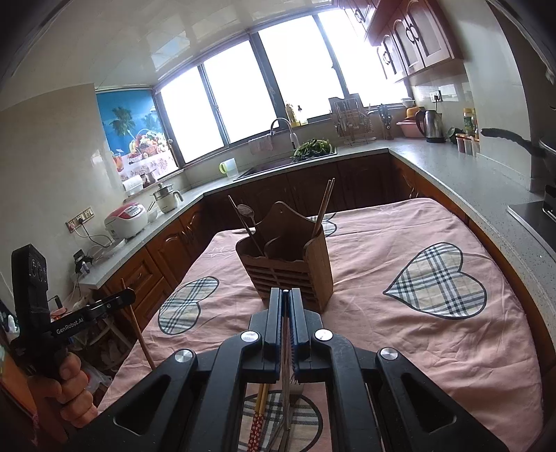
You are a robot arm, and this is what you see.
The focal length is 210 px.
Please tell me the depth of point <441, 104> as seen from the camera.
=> 99.8 cm
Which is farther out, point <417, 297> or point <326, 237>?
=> Point <326, 237>
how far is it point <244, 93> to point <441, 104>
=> 182.3 cm
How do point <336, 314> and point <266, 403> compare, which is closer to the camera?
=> Point <266, 403>
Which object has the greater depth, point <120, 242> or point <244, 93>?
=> Point <244, 93>
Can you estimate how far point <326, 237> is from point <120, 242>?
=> 126.5 cm
